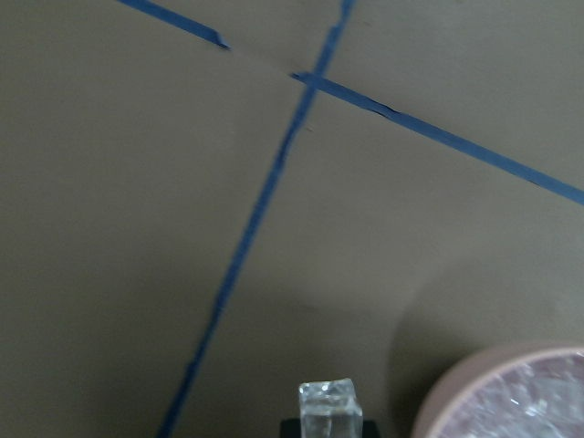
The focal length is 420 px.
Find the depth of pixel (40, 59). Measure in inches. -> Pixel (40, 59) has a depth from the camera of 13.9 inches.
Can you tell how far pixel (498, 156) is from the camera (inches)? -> The distance between the lens and pixel (498, 156) is 13.3 inches.
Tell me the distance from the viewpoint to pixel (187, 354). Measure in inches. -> The camera sees pixel (187, 354) at a depth of 14.1 inches.
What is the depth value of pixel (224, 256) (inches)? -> Along the camera's viewing axis, pixel (224, 256) is 13.9 inches out.
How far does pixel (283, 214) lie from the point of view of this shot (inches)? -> Pixel (283, 214) appears at a camera distance of 13.7 inches.
